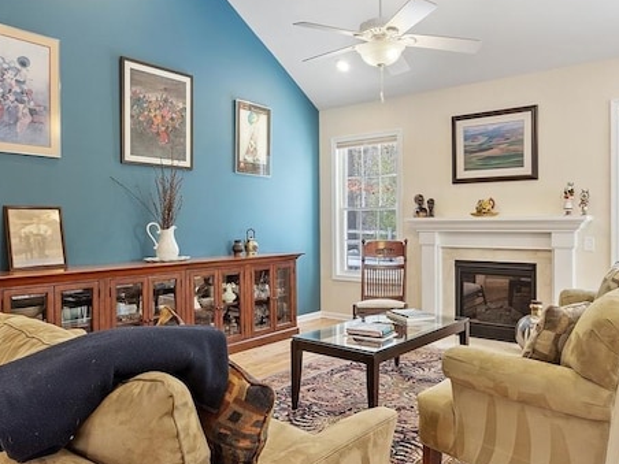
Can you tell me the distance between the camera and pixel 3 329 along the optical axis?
1.28 meters

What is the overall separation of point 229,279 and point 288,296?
33.9 inches

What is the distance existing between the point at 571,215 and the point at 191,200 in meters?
3.49

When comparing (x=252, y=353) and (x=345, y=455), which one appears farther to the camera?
(x=252, y=353)

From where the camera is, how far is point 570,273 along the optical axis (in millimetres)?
4384

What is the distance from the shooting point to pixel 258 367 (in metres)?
4.22

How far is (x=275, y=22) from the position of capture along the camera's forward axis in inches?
199

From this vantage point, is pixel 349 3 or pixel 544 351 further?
pixel 349 3

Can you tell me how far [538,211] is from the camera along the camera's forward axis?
15.3ft

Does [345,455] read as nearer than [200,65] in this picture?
Yes

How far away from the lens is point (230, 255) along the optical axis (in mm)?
5143

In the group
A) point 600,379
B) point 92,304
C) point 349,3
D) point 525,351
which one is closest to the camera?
point 600,379

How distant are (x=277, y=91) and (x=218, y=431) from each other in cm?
499

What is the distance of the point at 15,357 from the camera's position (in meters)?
1.18

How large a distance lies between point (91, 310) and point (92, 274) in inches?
10.2

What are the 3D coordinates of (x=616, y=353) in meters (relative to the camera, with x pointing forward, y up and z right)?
(1.54, -0.38, 0.97)

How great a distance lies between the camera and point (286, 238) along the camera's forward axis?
584cm

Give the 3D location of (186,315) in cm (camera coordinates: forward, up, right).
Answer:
(422, -70, -102)

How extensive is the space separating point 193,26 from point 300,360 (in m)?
3.34

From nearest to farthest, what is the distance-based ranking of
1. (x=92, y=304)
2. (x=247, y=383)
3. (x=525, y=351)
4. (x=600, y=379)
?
(x=247, y=383), (x=600, y=379), (x=525, y=351), (x=92, y=304)

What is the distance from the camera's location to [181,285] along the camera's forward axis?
419 centimetres

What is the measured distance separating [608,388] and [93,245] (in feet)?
12.1

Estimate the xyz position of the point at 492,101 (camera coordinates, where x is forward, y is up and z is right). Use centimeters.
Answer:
(494, 131, 184)
